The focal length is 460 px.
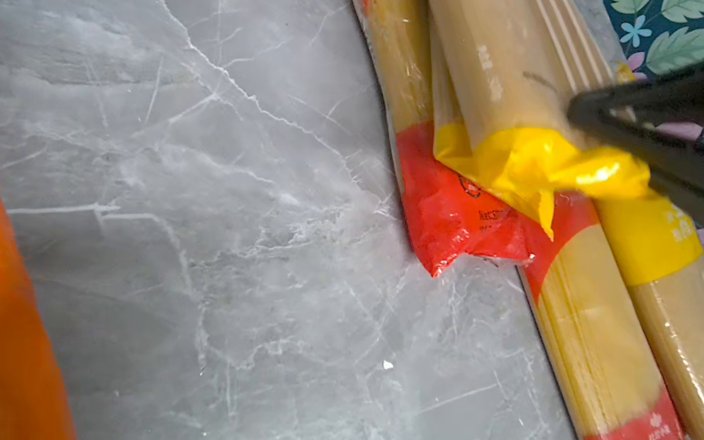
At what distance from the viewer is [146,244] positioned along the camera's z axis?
17.7 centimetres

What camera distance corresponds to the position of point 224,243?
0.197 m

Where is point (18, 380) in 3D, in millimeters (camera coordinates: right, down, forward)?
(-85, 38, 108)

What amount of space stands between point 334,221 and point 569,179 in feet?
0.371

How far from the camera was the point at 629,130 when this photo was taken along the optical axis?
21.6cm

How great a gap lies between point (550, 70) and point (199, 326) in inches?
8.14

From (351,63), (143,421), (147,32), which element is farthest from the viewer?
(351,63)

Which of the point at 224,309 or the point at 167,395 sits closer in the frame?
the point at 167,395

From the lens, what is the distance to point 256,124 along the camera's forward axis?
225 mm

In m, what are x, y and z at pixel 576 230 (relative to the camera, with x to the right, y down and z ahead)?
(0.145, 0.006, 0.319)

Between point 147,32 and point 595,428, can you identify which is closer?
point 147,32

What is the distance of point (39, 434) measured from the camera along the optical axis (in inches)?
4.28

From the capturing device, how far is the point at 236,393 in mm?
182

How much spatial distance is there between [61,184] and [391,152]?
0.170 metres

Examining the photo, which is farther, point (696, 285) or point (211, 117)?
point (696, 285)

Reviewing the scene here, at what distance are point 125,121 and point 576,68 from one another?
23.5 cm

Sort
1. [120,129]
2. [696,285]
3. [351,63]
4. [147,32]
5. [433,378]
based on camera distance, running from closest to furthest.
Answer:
[120,129] < [147,32] < [433,378] < [351,63] < [696,285]

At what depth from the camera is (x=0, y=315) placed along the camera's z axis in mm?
109

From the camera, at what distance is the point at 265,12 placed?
250 millimetres

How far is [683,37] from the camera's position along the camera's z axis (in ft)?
1.879

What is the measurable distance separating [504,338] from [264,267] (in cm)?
16.3

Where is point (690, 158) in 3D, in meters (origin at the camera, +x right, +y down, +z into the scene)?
(0.137, -0.024, 0.204)

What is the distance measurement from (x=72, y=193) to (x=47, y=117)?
0.030 m
